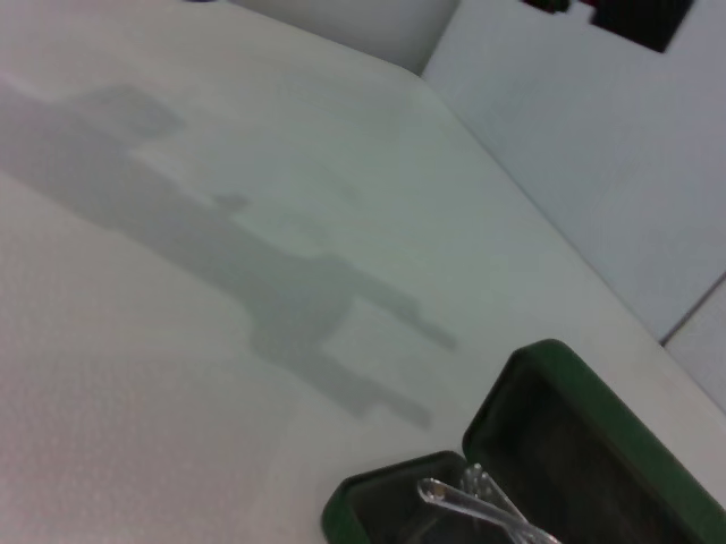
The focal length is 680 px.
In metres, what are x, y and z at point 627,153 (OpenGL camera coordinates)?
(0.188, 0.088, -0.505)

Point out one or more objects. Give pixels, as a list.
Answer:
- open case (546, 452)

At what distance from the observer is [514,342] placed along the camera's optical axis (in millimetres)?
375

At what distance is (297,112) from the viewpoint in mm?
489

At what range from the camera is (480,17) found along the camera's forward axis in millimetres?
658

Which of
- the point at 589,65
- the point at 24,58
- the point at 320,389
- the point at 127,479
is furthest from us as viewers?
the point at 589,65

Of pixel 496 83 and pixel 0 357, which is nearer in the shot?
pixel 0 357

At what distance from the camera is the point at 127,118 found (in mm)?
370

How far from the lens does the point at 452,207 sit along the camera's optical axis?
494mm

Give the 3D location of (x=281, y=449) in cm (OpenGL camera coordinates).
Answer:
(-3.2, -6.3, -24.7)

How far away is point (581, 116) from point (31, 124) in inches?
15.70

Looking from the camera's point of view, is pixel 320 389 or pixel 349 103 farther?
pixel 349 103

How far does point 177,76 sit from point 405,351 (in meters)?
0.244

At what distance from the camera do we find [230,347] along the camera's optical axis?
275mm

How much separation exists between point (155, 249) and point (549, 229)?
0.349 m

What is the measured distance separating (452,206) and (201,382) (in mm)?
284

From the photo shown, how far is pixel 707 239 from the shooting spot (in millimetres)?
443

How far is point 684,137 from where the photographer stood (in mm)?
466
